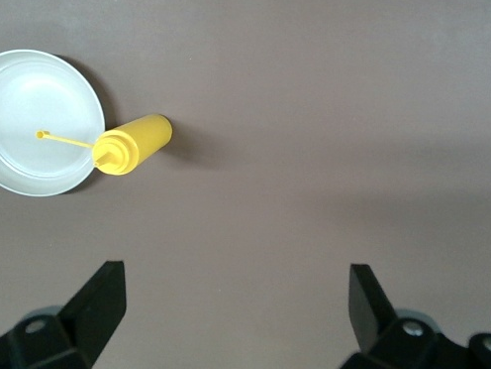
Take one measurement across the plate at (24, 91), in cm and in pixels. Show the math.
True size ≈ 19.8 cm
Edges: (11, 190), (48, 53)
Apparent size = √((48 - 11)² + (190 - 53)²) = 142 px
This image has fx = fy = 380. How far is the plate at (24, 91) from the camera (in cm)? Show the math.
Depth = focal length × true size / apparent size = 380 × 19.8 / 142 = 53.0 cm
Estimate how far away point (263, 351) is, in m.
0.582
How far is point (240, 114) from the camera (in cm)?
52.1
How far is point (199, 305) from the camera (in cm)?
57.3
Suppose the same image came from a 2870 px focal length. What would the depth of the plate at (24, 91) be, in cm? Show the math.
Depth = focal length × true size / apparent size = 2870 × 19.8 / 142 = 400.2 cm
